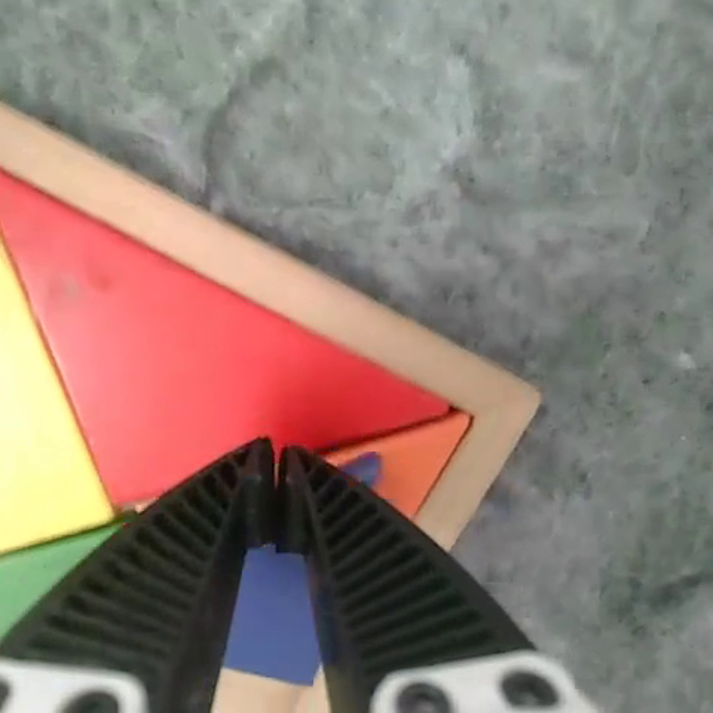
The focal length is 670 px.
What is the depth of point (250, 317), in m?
0.125
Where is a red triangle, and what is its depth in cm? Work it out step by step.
Location: (180, 370)
Opposite edges: (107, 487), (213, 283)
Size in pixels = sqrt((213 - 107)**2 + (487 - 283)**2) = 230 px
True size ~ 4.6 cm
Depth = focal length * true size / size in pixels = 670 * 4.6 / 230 = 13.4 cm
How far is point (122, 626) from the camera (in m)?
0.084
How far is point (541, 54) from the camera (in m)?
0.125
